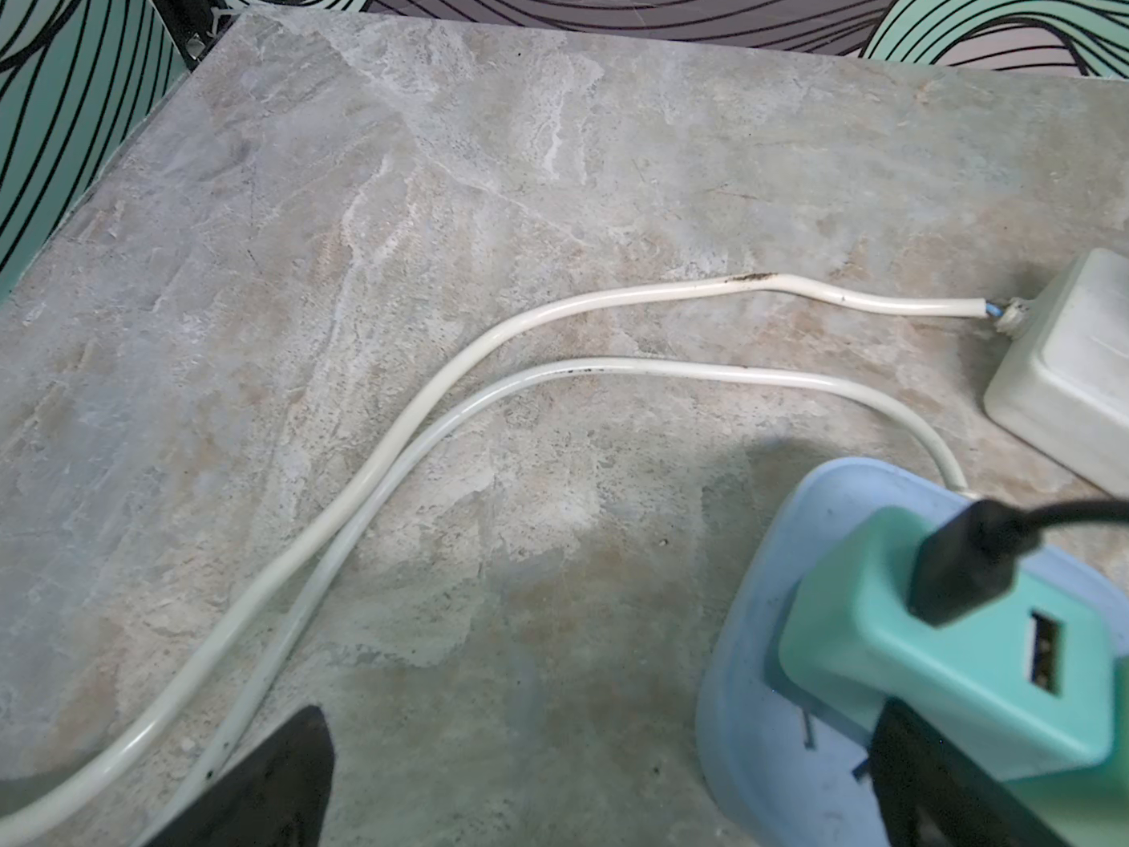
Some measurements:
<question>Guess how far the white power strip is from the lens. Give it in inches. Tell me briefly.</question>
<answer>Roughly 6.7 in from the viewpoint.</answer>
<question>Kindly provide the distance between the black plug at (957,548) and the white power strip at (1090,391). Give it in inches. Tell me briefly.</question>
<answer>Close to 5.6 in.</answer>
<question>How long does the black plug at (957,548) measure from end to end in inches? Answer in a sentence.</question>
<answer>It's 0.8 in long.</answer>
